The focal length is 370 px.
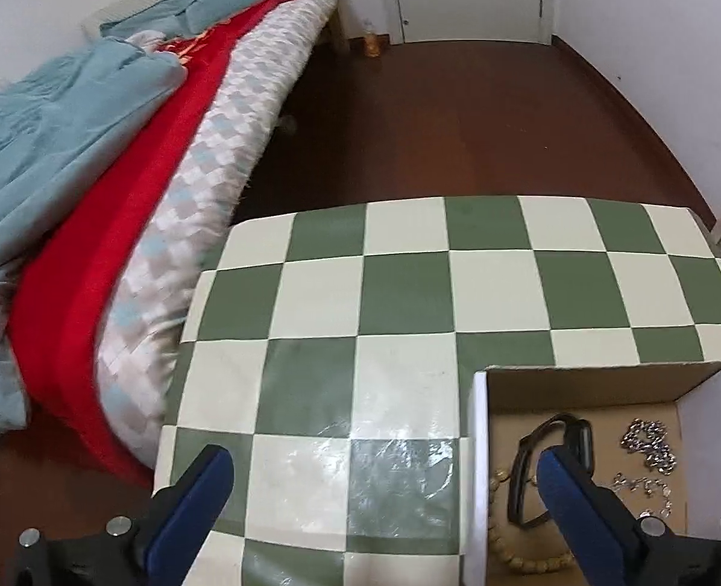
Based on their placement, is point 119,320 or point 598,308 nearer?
point 598,308

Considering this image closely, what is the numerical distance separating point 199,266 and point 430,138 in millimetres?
975

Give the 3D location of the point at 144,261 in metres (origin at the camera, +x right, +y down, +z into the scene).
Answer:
(-0.241, -0.041, 0.364)

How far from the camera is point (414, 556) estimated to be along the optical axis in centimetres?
18.8

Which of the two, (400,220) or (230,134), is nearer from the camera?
(400,220)

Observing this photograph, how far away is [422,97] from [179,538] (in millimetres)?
1548

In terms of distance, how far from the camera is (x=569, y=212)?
31.7 cm

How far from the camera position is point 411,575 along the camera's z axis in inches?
7.12

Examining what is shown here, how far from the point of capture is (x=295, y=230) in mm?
363

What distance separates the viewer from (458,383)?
0.248 m

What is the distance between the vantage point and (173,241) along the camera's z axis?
39.5 cm

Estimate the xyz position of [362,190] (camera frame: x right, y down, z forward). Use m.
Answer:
(0.004, -0.297, 1.047)

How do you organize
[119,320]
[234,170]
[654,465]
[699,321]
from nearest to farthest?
[654,465], [699,321], [119,320], [234,170]

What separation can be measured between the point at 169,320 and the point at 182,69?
0.632 metres

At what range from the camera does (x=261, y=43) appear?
0.769m

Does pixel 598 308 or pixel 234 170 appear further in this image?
pixel 234 170

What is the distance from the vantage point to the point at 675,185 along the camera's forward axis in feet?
2.842

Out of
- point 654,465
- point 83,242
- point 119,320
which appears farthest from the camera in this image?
point 83,242

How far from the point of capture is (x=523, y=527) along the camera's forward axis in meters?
0.182

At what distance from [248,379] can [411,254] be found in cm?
17.2

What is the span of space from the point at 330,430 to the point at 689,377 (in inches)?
9.98

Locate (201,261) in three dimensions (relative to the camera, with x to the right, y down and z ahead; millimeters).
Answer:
(-189, -41, 411)

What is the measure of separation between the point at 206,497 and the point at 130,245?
1.249 ft
